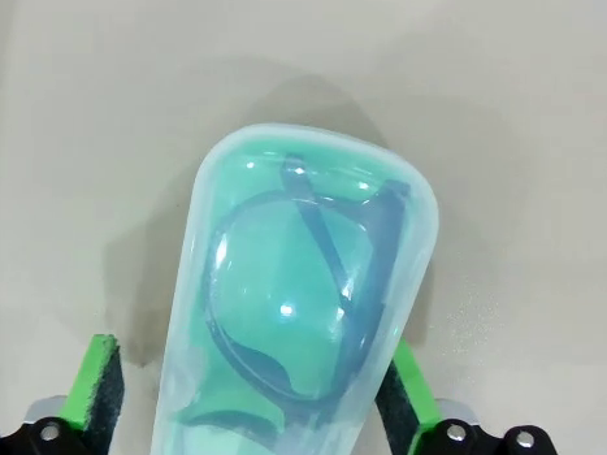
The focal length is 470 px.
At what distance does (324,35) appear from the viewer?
0.123m

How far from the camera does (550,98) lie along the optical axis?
0.129 metres

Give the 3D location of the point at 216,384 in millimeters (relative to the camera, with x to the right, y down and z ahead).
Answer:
(-23, 43, 123)

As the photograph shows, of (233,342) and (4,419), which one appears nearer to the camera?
(233,342)

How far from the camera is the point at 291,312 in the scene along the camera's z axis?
118mm

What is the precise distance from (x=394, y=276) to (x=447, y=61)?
0.063 meters

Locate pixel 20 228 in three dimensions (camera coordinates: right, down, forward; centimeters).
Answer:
(-9.4, 0.0, 13.8)

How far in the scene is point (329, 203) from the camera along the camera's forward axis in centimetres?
11.4

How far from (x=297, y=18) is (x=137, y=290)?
0.318 feet

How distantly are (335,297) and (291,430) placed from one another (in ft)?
0.140

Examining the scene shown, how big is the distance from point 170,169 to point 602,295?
0.157 meters

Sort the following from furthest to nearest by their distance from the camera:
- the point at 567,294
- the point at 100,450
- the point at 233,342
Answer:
the point at 567,294 > the point at 233,342 > the point at 100,450

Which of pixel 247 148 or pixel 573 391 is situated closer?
pixel 247 148

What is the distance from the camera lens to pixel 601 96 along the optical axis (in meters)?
0.128

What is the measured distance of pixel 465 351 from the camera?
0.154 m

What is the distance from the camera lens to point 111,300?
0.146 m

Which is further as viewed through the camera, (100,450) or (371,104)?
(371,104)

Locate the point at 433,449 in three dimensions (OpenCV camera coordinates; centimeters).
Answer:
(2.8, 4.7, 9.0)

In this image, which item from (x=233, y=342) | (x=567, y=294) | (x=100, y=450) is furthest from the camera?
(x=567, y=294)

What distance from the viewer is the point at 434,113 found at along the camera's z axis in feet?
0.427

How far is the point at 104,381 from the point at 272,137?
0.250 feet

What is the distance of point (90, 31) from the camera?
0.120 meters

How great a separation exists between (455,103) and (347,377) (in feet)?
0.273
